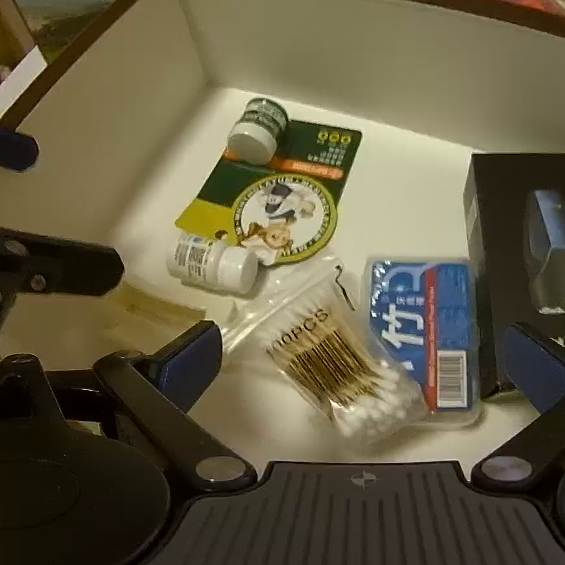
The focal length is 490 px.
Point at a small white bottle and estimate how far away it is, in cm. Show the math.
Position in the image: (202, 261)
Opposite edges: (205, 288), (218, 240)
Size in the image = sqrt((218 - 205)**2 + (288 - 240)**2) = 50 px
Physical size ~ 2.7 cm
Distance = focal length * physical size / size in the image = 490 * 2.7 / 50 = 26.5 cm
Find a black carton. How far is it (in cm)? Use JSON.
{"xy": [550, 259], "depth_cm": 21.5}
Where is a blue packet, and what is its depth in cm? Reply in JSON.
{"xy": [420, 303], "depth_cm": 22.5}
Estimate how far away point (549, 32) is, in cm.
21.6
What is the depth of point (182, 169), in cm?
31.2
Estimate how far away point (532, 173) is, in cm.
24.3
